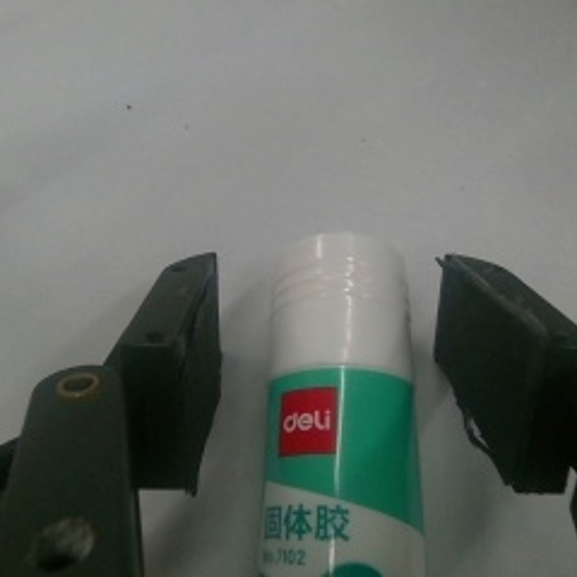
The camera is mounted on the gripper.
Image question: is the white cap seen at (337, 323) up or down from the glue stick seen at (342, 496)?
up
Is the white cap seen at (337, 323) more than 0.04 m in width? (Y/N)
N
